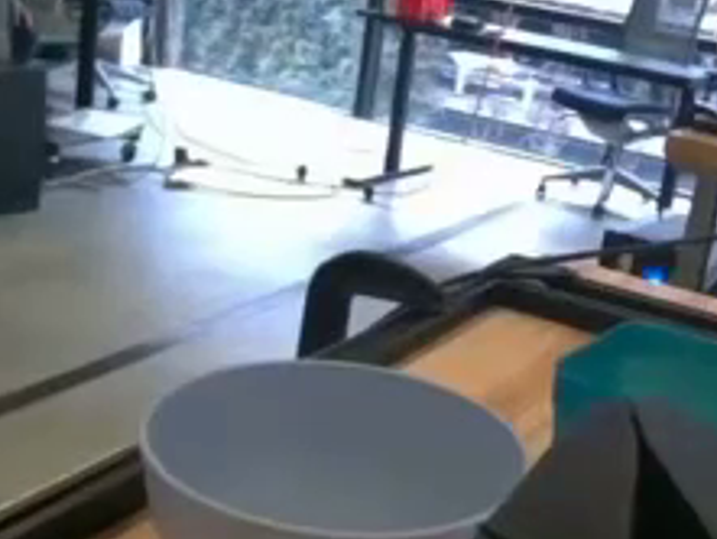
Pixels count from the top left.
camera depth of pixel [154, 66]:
5777 mm.
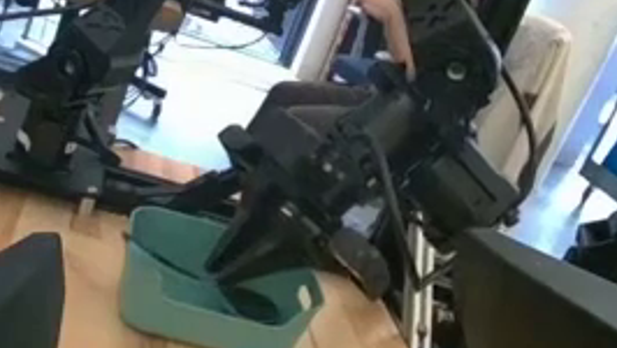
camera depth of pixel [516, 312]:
96 mm.
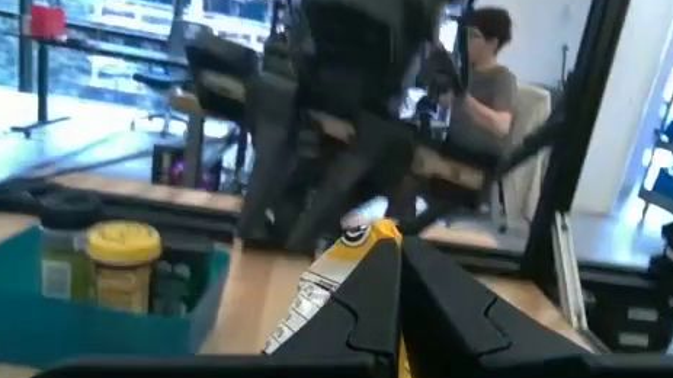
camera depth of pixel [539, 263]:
647 mm.
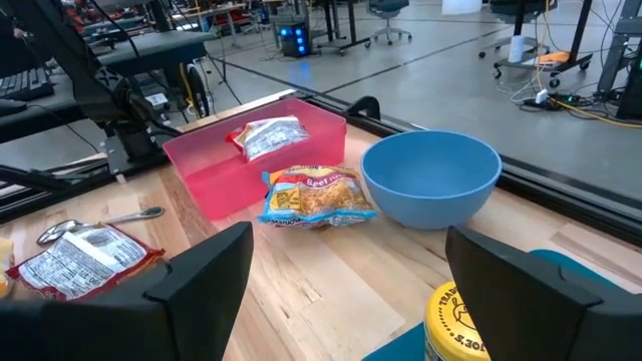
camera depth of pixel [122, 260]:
365 mm.
